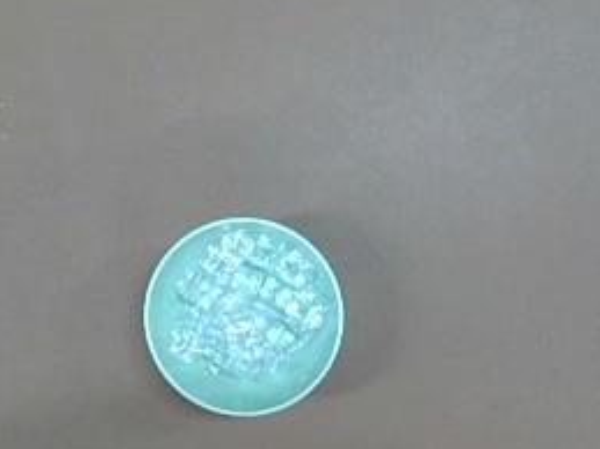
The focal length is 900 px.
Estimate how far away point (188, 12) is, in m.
0.629
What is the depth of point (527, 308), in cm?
64.7
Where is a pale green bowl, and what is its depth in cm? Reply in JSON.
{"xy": [228, 394], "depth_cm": 61.9}
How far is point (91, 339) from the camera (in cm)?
65.5
